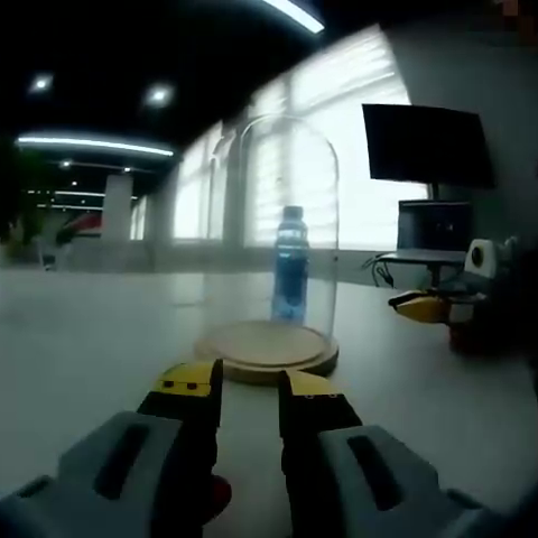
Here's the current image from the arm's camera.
**Question:** Let me know the length of the bottle at <290, 246>. (in millimeters)
**Answer:** Approx. 125 mm.

**Question:** What width must the gripper clear to close on the bottle at <290, 246> in millimeters?
**Answer:** Approx. 34 mm.

